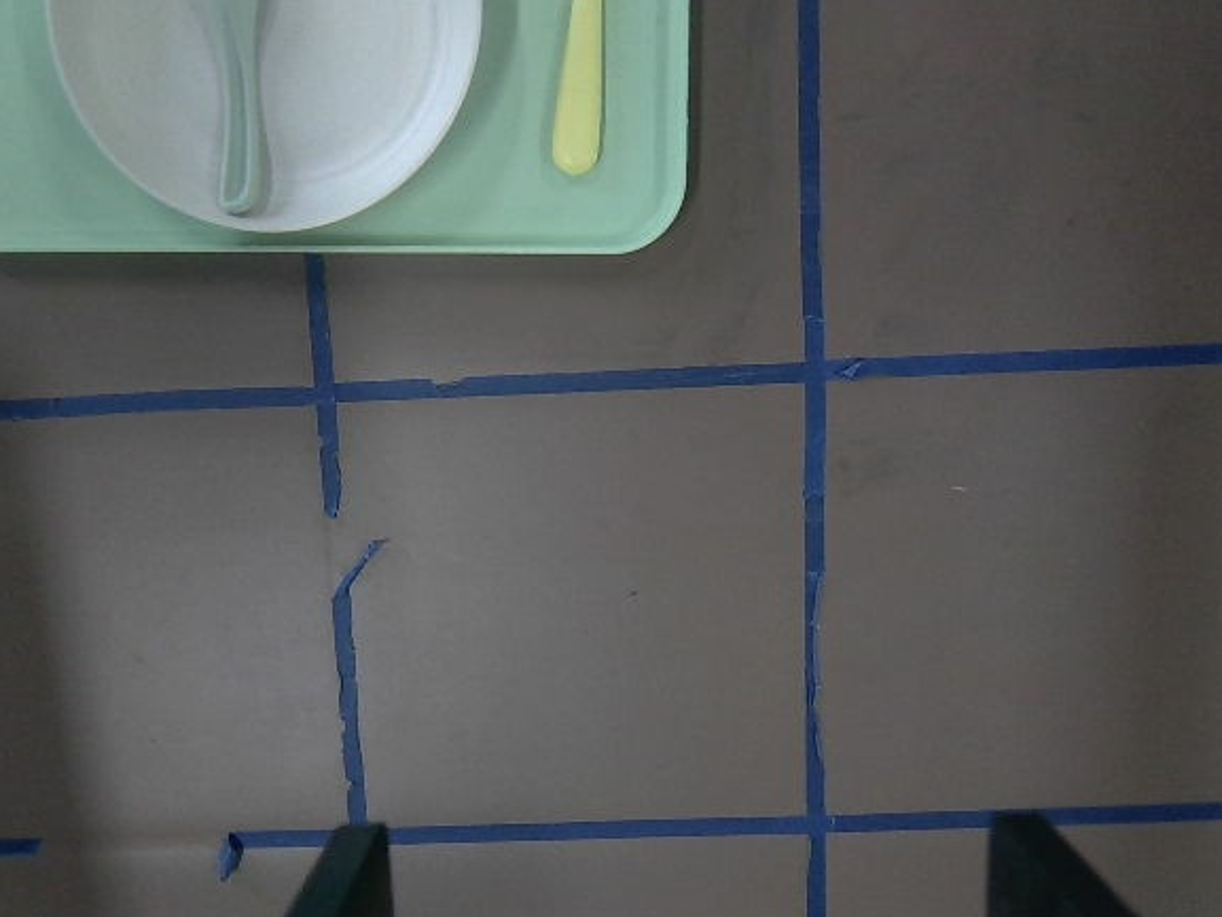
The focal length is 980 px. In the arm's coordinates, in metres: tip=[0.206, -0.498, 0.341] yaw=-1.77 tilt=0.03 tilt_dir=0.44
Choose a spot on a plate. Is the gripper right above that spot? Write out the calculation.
Plate: at (367, 56)
Going straight down, the gripper lands at: (652, 547)
Error right in the image ≈ -0.130 m
Error up in the image ≈ 0.241 m
Image right, in the arm's axes = (cos(yaw), sin(yaw)) = (cos(-1.77), sin(-1.77)) = (-0.198, -0.980)
Image up, in the arm's axes = (-sin(yaw), cos(yaw)) = (0.980, -0.198)
Move = error right × image right + error up × image up = -0.130 × (-0.198, -0.980) + 0.241 × (0.980, -0.198) = (0.262, 0.080) m
Target = tip + move = (0.206, -0.498) + (0.262, 0.080) = (0.468, -0.418) m
Distance to move = √(0.262² + 0.080²) = 0.274 m
Lined up (within 0.02 m)? 0.274 ≥ 0.02, so no
